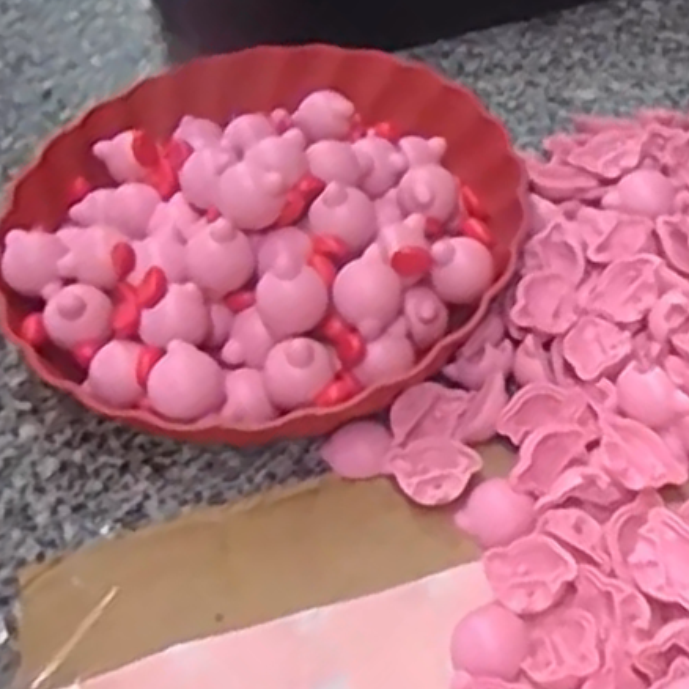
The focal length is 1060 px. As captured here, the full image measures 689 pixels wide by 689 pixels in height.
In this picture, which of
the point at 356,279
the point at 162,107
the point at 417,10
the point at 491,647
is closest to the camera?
the point at 491,647

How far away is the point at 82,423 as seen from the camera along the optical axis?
1.569ft

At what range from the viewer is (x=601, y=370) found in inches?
16.91

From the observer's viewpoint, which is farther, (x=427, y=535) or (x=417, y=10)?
(x=417, y=10)

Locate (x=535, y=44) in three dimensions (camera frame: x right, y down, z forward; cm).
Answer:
(11.6, -18.1, 61.8)

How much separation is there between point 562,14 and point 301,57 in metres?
0.18

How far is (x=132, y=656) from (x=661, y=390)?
219mm

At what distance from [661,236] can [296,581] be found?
0.21 meters

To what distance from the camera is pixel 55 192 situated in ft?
1.72

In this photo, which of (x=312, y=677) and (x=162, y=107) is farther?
(x=162, y=107)

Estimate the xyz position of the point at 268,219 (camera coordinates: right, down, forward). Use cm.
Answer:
(-3.2, -5.3, 44.5)

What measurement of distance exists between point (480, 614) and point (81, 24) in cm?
46.1

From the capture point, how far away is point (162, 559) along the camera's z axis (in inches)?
16.95

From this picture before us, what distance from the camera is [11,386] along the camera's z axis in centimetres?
49.7

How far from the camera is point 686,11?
62.3 cm

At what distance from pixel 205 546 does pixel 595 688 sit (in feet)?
0.53

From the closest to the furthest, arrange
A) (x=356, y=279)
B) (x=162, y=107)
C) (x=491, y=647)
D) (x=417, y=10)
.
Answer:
(x=491, y=647) < (x=356, y=279) < (x=162, y=107) < (x=417, y=10)

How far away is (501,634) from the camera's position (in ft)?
1.26

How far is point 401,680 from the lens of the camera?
0.39 m

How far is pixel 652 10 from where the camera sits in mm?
627

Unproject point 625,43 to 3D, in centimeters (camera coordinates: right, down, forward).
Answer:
(16.9, -18.1, 60.9)

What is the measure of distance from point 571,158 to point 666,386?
153 mm

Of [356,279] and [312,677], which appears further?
[356,279]
